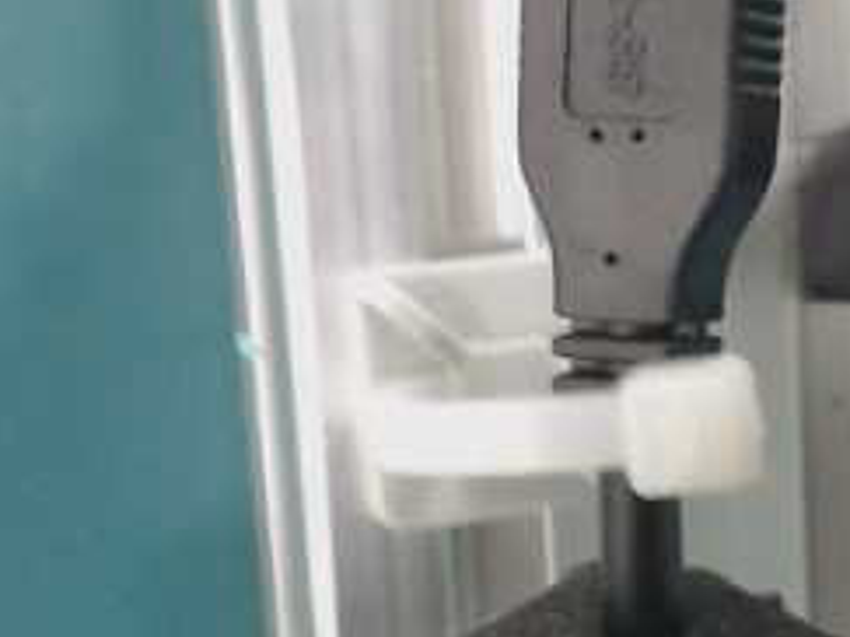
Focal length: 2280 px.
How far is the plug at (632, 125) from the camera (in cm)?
14.8
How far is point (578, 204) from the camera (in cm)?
14.6
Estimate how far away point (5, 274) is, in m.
0.189
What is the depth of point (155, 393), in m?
0.195
